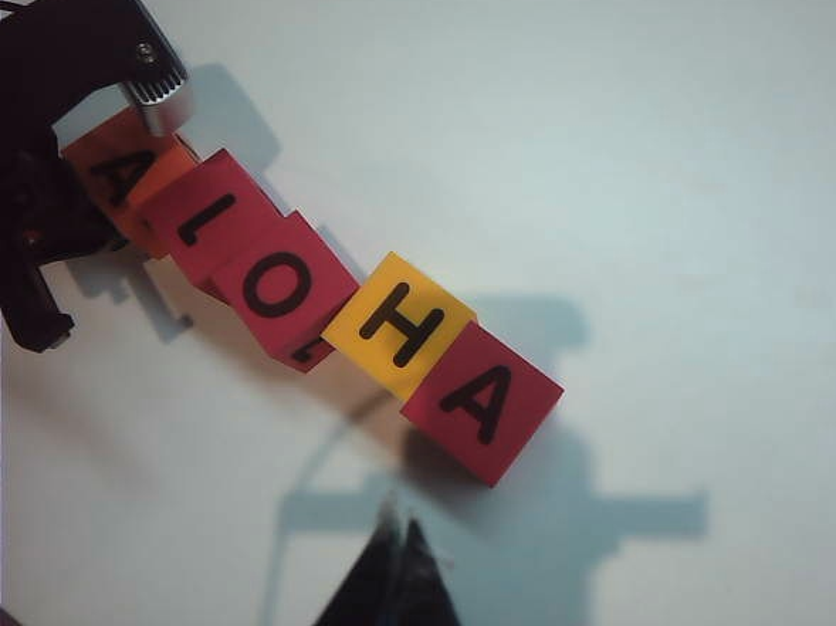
Estimate the left/right move needed to align the gripper with the pink block near (286, 284). Use centimetres. Answer: left: 7.5
What about the pink-red block near (484, 399), within 9 cm of the jaw tips? Answer: No.
How far does the hand have to reach forward to get level with the pink block near (286, 284)? Use centimetres. Answer: 18.6
Which is nearer to the fingers' tips: the yellow block near (402, 320) or the orange block near (124, 163)? Answer: yellow block
